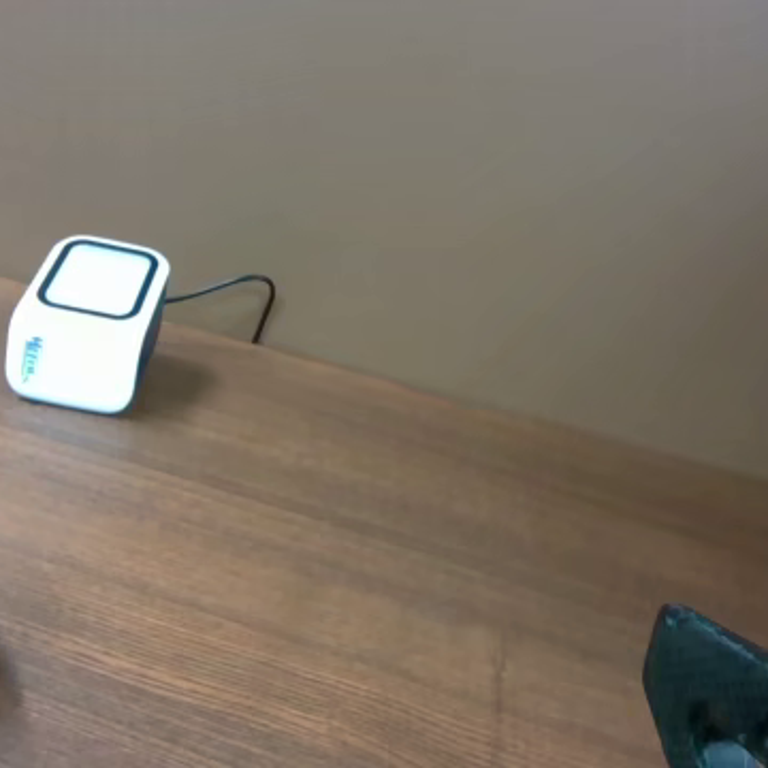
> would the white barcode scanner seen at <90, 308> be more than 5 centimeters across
Yes.
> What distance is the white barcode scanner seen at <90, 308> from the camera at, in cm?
47.2 centimeters.
